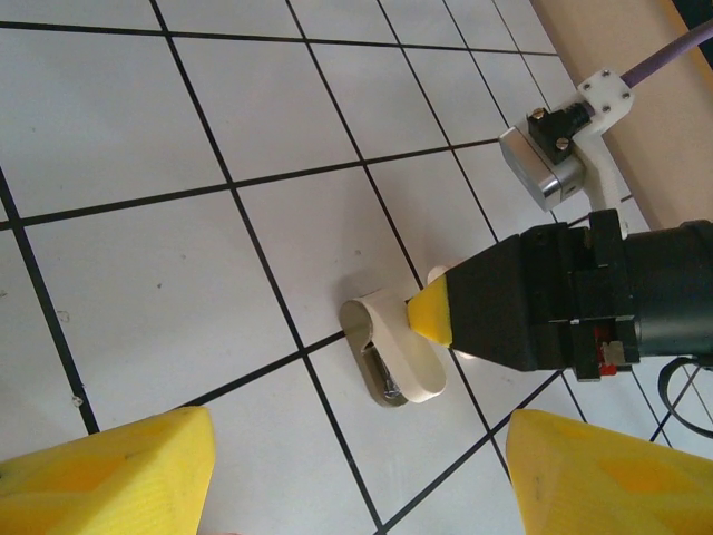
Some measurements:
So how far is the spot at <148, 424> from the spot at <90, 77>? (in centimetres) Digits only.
21.2
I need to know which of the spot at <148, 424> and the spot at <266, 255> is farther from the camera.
spot at <266, 255>
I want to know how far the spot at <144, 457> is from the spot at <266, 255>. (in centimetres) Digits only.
17.8
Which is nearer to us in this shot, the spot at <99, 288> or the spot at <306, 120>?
spot at <99, 288>
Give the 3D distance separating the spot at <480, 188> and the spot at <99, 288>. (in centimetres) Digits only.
29.0
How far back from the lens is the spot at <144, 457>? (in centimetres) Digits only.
6.9
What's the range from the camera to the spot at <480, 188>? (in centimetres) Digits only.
36.9
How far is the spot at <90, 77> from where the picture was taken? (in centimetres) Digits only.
22.2
